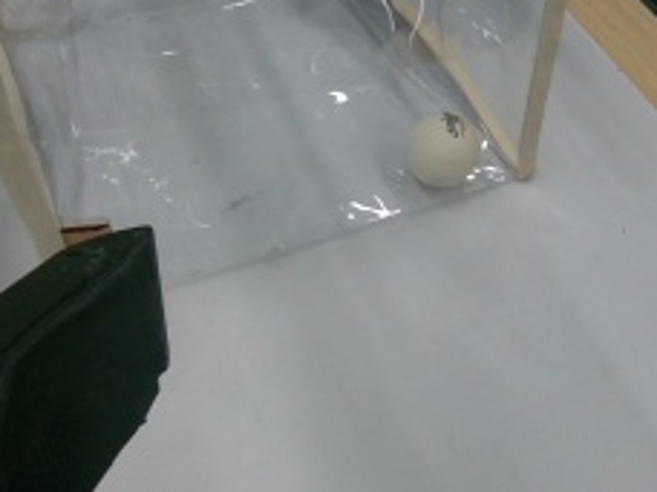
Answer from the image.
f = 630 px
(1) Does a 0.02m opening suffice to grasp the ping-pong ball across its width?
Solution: No
